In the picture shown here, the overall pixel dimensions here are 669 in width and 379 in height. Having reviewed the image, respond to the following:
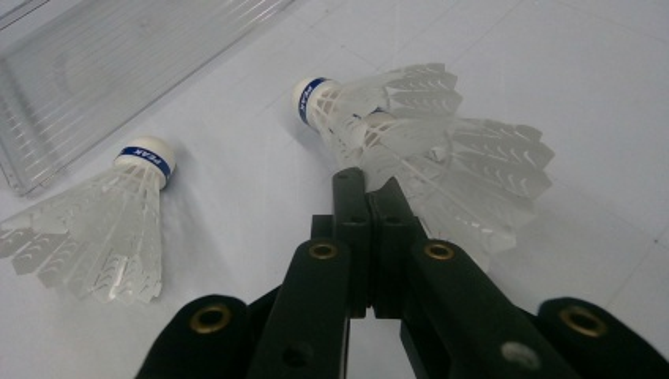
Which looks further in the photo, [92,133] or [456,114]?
[92,133]

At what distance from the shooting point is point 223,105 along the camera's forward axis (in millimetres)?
206

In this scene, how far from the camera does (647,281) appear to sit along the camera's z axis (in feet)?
0.424

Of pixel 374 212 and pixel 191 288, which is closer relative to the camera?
pixel 374 212

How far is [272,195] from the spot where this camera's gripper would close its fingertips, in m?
0.073

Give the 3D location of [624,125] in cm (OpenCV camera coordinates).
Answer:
(13.6, -3.0, 15.9)

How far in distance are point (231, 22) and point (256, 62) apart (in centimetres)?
4.7

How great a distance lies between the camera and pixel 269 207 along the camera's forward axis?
17.0 centimetres

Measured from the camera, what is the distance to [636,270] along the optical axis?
0.131 metres

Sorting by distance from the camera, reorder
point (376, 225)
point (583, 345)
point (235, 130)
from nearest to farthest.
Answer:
point (583, 345)
point (376, 225)
point (235, 130)

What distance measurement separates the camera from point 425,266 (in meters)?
0.069

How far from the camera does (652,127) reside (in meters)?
0.156

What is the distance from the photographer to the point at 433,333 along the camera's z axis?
0.216 ft

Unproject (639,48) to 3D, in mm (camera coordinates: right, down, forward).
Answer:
(158, -73, 177)

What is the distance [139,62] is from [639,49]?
299 millimetres

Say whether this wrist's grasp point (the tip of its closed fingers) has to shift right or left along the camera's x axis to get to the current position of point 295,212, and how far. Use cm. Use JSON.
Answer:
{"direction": "left", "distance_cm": 2.7}

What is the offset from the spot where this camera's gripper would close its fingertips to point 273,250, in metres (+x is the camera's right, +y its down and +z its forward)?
(-0.037, 0.022, 0.047)

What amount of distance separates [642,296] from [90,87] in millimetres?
320

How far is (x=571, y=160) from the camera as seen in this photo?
0.510 feet

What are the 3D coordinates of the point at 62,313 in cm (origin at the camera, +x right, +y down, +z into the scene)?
(-13.0, 5.9, 16.3)

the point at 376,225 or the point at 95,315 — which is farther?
the point at 95,315

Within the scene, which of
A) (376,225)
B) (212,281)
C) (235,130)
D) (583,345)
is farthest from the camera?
(235,130)

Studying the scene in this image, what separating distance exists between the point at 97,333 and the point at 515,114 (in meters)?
0.225

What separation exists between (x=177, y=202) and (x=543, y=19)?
0.751ft

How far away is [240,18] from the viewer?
9.42 inches

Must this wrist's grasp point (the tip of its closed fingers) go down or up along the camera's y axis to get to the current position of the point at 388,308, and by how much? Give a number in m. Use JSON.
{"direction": "down", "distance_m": 0.022}

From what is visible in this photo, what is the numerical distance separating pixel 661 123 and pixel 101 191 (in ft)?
0.814
